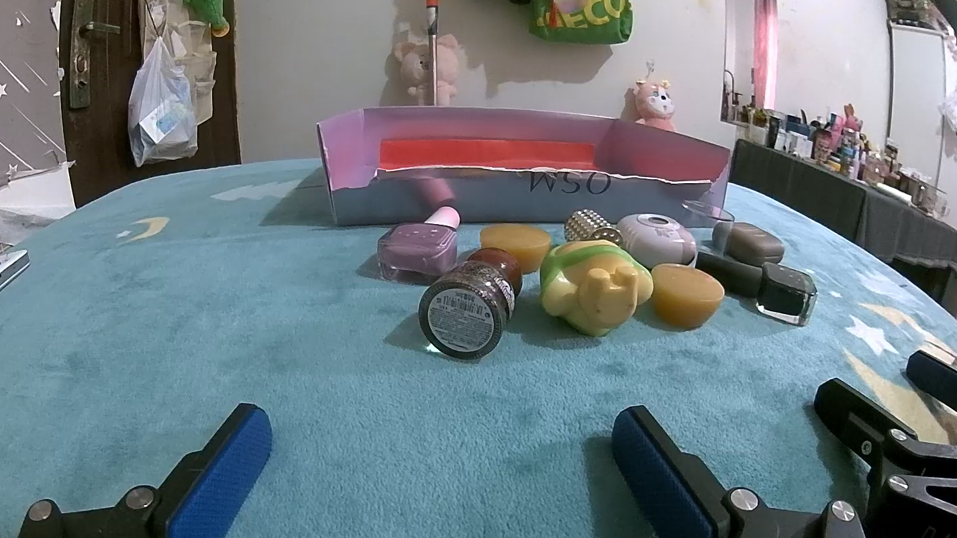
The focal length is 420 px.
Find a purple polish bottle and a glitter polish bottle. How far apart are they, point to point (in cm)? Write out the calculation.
Purple polish bottle: at (420, 250), depth ≈ 19.5 cm
Glitter polish bottle: at (467, 304), depth ≈ 14.0 cm
Offset across the image ≈ 3.0 cm
Depth offset = 19.5 − 14.0 = 5.5 cm
Straight-line distance = √(offset across the image² + depth offset²) = √(3.0² + 5.5²) = 6.3 cm
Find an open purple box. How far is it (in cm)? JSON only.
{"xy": [511, 200], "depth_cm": 26.3}
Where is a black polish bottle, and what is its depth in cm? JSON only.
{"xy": [779, 287], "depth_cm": 16.2}
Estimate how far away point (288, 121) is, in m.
1.268
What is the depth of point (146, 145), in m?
0.707
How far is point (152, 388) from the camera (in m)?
0.123
